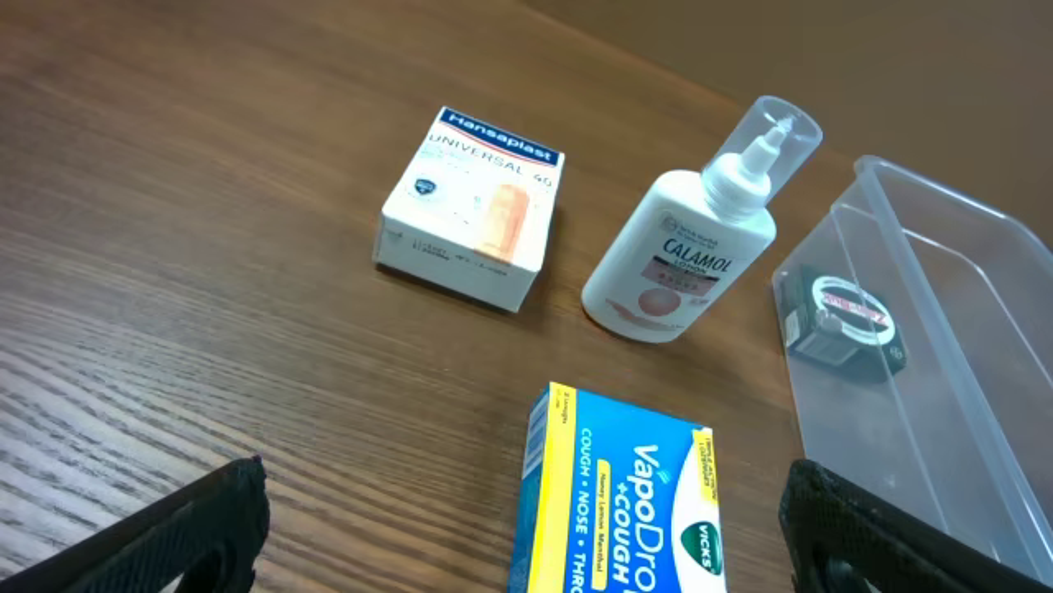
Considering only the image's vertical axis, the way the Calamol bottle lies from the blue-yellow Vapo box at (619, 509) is up.
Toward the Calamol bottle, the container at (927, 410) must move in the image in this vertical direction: up.
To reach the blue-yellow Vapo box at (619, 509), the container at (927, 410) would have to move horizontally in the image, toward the left.
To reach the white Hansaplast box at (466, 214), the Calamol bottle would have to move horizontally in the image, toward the left.
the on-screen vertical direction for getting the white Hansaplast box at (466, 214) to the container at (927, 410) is down
